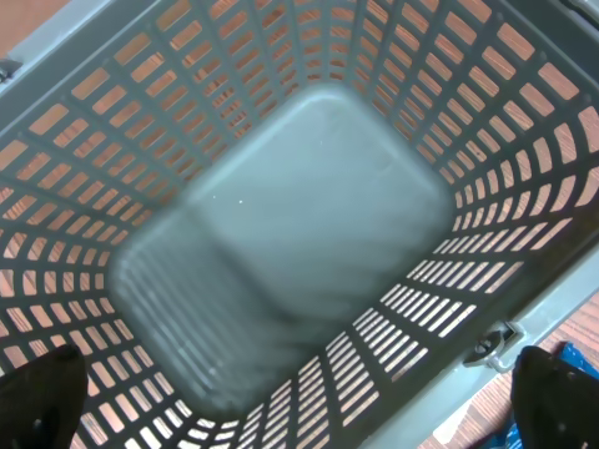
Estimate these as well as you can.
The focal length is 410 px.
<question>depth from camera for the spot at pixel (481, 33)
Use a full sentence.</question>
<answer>From the look of it, the spot at pixel (481, 33) is 25.9 cm from the camera.</answer>
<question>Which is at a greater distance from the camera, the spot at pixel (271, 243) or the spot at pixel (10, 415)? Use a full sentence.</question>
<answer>When the spot at pixel (271, 243) and the spot at pixel (10, 415) are compared by camera distance, the farther is the spot at pixel (271, 243).</answer>
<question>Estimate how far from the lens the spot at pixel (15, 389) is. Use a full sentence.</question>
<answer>The distance from the camera to the spot at pixel (15, 389) is 7.0 cm.</answer>
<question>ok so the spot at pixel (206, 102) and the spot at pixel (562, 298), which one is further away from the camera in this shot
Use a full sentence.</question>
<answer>Of the spot at pixel (206, 102) and the spot at pixel (562, 298), the more remote from the camera is the spot at pixel (206, 102).</answer>
